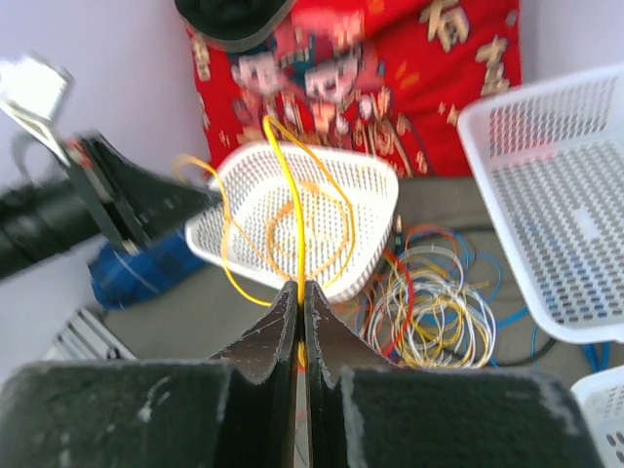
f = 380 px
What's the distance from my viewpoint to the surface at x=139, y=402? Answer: 3.1 cm.
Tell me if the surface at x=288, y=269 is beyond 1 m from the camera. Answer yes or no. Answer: No.
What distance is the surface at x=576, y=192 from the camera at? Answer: 53.7 cm.
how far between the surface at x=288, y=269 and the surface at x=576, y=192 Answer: 44.9 cm.
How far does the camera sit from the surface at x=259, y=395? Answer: 4.2 cm.
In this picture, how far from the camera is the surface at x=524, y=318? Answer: 49.2 cm.
